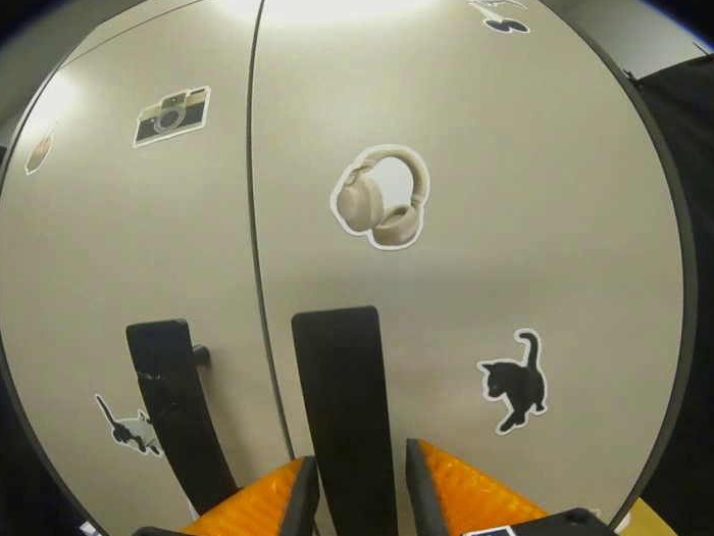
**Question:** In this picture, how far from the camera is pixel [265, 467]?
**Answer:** 14.6 centimeters

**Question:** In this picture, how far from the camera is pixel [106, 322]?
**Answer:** 15.1 centimeters

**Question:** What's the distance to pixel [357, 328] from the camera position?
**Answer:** 11.4 centimeters

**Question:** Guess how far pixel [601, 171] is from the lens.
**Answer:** 14.7 centimeters

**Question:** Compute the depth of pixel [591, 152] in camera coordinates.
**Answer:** 14.8 centimeters

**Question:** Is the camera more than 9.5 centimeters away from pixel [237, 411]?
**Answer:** yes

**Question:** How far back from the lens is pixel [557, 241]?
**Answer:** 14.8 centimeters

